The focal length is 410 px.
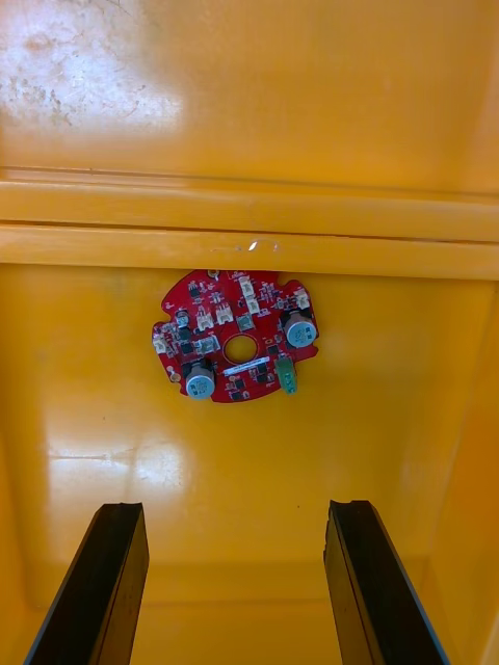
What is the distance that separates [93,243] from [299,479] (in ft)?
0.687

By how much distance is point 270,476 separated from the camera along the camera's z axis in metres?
0.278

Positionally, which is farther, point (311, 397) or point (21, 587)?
point (21, 587)

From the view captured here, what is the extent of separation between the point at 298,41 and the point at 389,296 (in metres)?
0.142

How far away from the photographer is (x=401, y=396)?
26.4 cm

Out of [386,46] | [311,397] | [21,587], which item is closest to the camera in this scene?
[386,46]

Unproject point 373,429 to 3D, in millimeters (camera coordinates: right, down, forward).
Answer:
(89, 71, 271)

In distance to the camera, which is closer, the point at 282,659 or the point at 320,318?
the point at 320,318

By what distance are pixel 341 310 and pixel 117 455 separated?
0.557 feet

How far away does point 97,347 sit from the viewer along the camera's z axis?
0.787 feet

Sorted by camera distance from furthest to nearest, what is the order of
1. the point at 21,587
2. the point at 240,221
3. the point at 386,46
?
the point at 21,587
the point at 386,46
the point at 240,221

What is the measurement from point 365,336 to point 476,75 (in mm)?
148

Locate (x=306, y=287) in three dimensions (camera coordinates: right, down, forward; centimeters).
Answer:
(3.8, -2.0, 23.5)

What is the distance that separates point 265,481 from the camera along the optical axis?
0.279 meters

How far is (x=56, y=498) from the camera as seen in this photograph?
0.274 meters

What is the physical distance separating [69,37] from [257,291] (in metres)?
0.151

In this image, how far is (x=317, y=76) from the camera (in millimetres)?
201

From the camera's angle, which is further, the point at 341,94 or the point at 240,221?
the point at 341,94

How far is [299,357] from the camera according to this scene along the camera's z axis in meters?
0.244

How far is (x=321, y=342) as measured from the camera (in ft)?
0.812

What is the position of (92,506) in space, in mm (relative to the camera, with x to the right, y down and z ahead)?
(-101, 126, 278)

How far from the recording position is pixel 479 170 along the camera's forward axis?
0.221m

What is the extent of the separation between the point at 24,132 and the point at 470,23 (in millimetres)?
226
